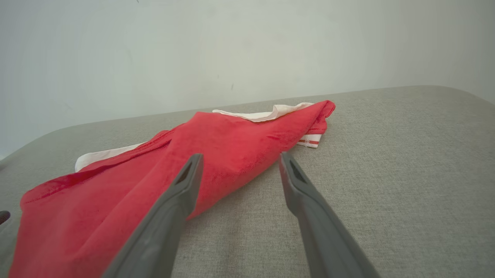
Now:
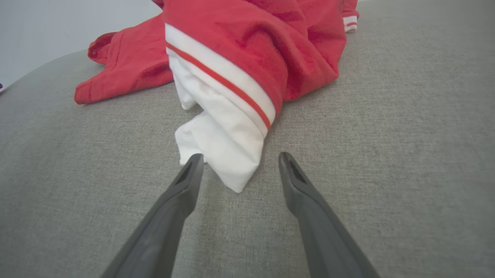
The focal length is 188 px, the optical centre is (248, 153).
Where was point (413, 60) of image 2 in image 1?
[381, 179]
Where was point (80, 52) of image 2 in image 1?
[80, 133]
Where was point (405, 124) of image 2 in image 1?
[378, 257]
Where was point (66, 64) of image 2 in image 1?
[65, 147]
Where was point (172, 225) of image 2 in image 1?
on the gripper
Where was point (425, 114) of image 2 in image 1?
[396, 245]
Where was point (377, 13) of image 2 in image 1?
[347, 118]
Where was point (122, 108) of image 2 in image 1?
hidden
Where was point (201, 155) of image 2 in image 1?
on the gripper
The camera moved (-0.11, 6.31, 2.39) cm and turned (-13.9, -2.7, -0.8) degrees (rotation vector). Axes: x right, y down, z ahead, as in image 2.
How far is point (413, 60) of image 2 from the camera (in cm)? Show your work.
Match in image 1: (381, 179)
Lens distortion: too large to triangulate
Depth ≈ 15.5 cm
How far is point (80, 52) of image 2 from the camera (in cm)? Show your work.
Match in image 1: (80, 133)
Lens distortion: too large to triangulate
Depth ≈ 37.2 cm
